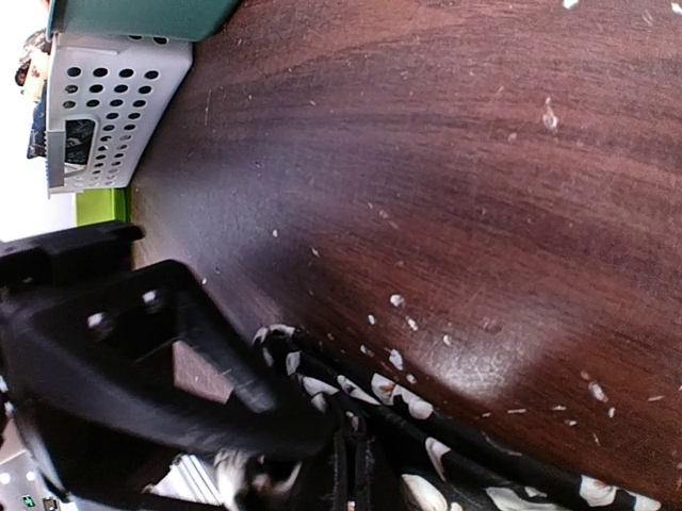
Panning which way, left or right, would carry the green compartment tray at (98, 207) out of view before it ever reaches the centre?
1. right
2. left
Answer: 1.
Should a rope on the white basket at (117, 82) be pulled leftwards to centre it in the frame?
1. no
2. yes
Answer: 1.
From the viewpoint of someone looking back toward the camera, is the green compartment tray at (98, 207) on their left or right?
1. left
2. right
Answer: 2.
